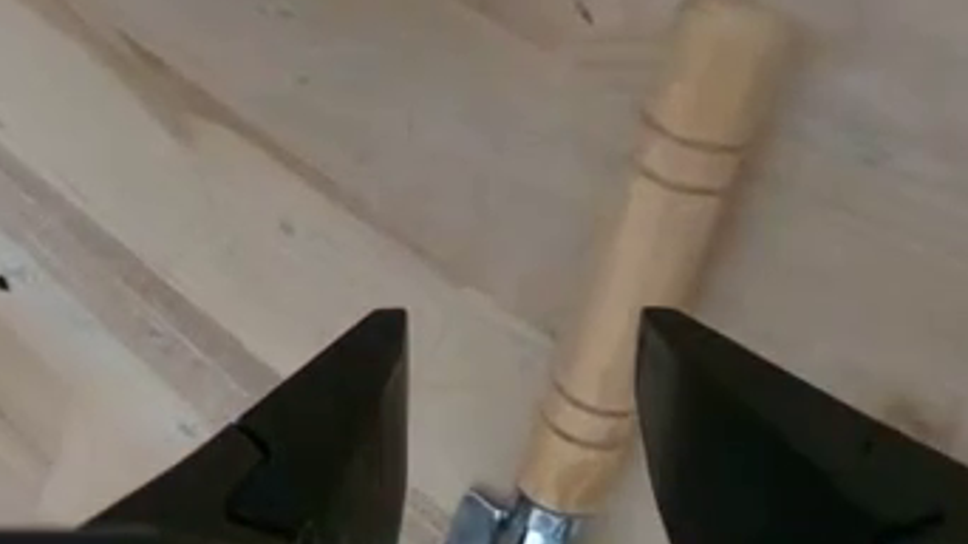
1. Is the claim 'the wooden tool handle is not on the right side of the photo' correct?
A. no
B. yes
A. no
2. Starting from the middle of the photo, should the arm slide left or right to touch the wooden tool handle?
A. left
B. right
B. right
